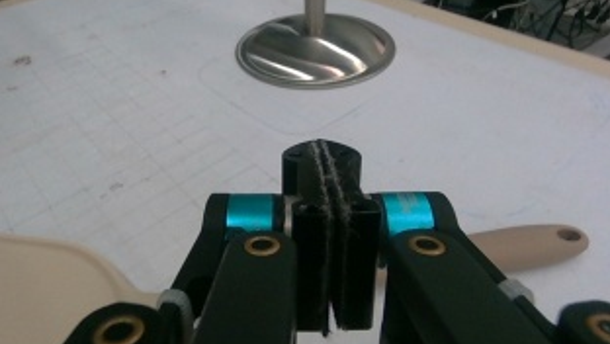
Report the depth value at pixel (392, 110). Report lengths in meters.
0.322 m
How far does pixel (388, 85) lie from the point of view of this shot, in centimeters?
34.7 cm
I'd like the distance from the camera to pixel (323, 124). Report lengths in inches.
12.3 in
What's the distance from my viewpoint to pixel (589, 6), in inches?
69.9 in
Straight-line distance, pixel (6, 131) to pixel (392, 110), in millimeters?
299 mm
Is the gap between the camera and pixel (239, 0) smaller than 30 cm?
no
